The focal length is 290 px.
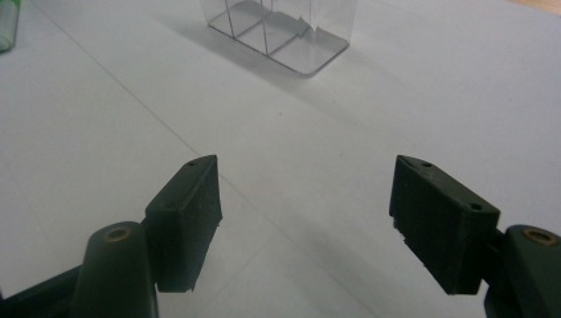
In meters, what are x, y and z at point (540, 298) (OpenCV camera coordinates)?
(0.045, 0.024, 0.049)

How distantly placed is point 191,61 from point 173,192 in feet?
0.644

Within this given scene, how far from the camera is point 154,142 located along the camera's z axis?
0.639 ft

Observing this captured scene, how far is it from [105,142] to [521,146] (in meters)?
0.269

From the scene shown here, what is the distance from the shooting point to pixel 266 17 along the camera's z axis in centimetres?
21.1

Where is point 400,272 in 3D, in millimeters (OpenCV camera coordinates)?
(58, 55, 138)

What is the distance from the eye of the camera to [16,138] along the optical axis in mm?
205

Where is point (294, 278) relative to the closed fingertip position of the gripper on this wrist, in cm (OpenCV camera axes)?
(-0.2, 5.2, 2.8)

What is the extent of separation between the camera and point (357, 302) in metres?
0.132

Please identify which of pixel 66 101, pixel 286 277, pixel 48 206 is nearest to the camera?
pixel 286 277

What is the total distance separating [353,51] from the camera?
0.236 m

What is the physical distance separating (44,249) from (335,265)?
6.18 inches

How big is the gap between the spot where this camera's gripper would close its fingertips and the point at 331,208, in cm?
5.5

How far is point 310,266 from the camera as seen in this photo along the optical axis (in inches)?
5.61

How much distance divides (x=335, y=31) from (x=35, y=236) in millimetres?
236

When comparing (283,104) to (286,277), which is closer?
(286,277)

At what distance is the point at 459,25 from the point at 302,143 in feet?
0.609

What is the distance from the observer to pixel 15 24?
288 mm

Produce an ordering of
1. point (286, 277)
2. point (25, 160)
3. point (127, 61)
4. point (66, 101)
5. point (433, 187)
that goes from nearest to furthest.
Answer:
point (433, 187) < point (286, 277) < point (25, 160) < point (66, 101) < point (127, 61)

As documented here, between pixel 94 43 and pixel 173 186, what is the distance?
266mm

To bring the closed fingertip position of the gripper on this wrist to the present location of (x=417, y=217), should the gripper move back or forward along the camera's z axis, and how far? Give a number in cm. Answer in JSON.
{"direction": "back", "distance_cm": 2.6}

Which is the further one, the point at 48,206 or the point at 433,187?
the point at 48,206

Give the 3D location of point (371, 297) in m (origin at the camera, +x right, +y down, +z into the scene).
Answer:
(0.042, 0.065, 0.133)

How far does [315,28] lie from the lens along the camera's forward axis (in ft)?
0.644

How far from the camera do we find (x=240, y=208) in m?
0.163

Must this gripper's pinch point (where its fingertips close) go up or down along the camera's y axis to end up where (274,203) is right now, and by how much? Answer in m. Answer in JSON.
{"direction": "down", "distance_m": 0.019}
